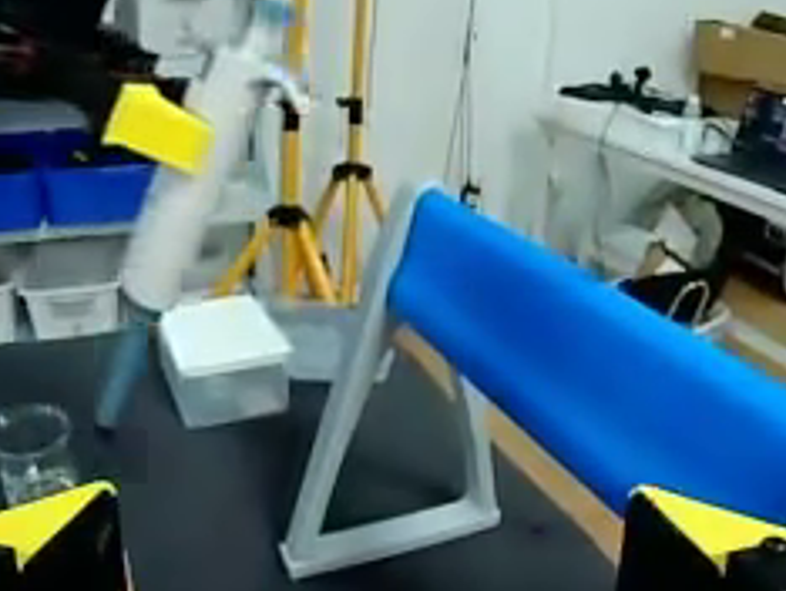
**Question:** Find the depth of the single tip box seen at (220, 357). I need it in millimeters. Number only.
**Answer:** 605

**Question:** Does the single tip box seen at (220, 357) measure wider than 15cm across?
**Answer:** no

